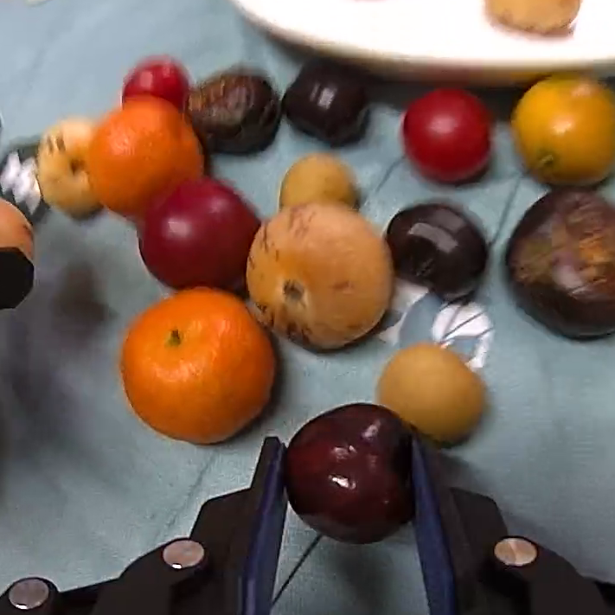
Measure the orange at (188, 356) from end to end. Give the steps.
Actual size ≈ 4.3 cm
Edges: (150, 307), (243, 427)
Apparent size = √((243 - 150)² + (427 - 307)²) = 152 px
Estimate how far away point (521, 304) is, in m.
0.149
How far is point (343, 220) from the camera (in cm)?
14.2
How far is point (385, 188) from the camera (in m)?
0.180
